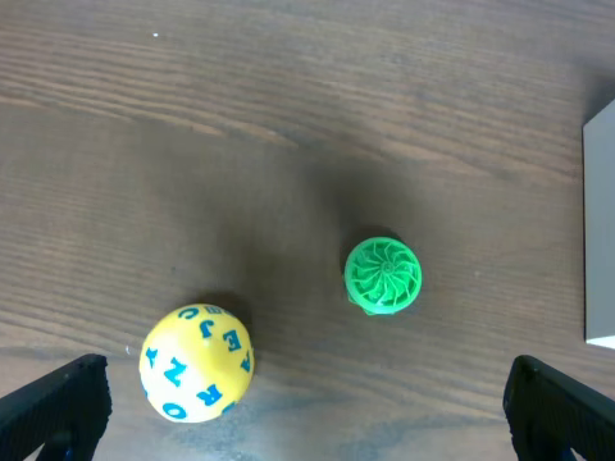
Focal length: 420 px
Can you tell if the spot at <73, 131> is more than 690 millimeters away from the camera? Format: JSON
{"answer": false}
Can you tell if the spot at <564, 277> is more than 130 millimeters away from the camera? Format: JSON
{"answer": true}
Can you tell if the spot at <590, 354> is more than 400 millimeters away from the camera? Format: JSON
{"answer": false}
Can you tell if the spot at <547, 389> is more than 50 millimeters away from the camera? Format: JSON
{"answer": true}
